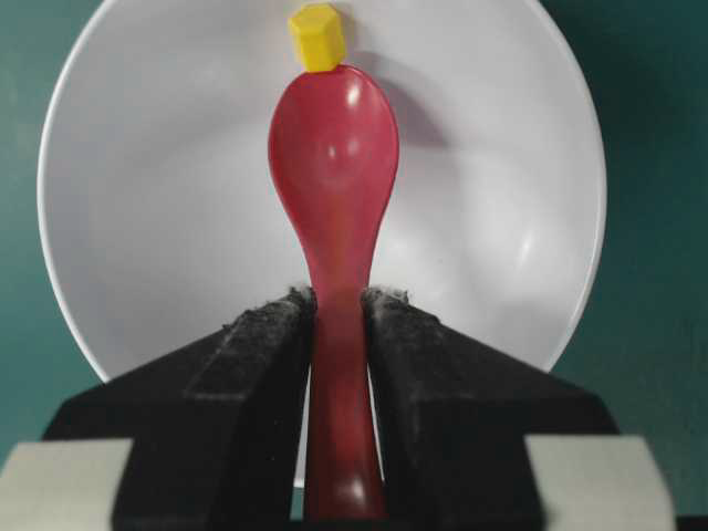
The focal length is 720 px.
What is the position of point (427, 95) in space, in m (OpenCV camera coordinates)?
(0.024, -0.056, 0.225)

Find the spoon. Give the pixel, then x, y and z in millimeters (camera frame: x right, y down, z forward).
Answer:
[334, 166], at (-4, -28, 187)

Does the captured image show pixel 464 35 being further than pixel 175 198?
No

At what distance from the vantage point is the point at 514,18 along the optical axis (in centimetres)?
17.7

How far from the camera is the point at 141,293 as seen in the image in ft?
0.724

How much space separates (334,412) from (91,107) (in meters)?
0.115

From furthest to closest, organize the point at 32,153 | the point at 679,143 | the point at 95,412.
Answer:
the point at 32,153 > the point at 679,143 > the point at 95,412

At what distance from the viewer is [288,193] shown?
0.606 feet

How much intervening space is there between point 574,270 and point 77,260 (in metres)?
0.137

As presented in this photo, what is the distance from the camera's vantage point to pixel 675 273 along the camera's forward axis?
0.762ft

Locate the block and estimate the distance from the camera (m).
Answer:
[318,37], 0.192 m

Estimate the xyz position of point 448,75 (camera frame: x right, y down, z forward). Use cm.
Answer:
(3.0, -6.0, 21.6)

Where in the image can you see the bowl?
[134,221]

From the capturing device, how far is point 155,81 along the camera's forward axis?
21.2 centimetres

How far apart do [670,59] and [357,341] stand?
0.145m

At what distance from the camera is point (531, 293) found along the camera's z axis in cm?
19.5

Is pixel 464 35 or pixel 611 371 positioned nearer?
pixel 464 35

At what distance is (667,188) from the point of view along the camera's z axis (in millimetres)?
230

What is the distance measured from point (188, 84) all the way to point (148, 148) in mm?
23

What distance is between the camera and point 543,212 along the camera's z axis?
0.195 meters
